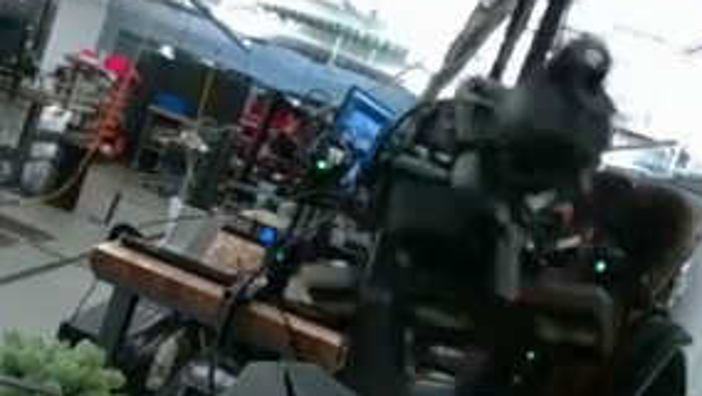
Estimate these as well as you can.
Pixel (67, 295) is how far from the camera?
4012 millimeters.
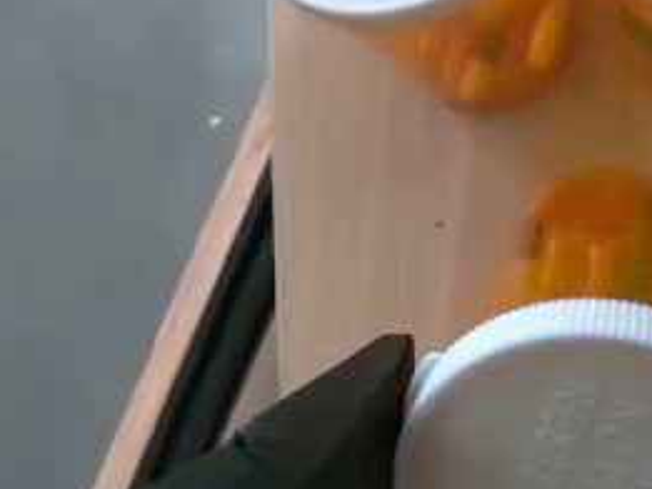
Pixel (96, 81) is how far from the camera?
1281 millimeters.
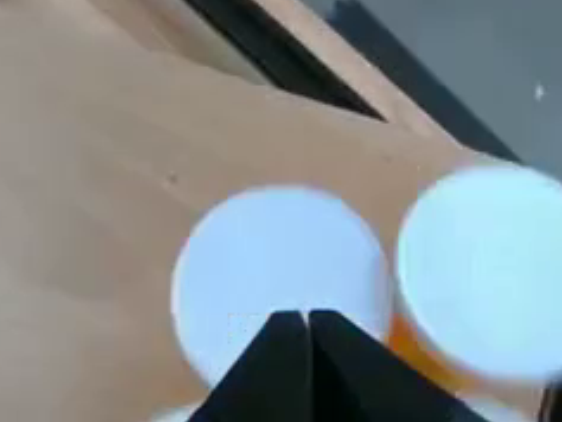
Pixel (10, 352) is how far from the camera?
212 millimeters.
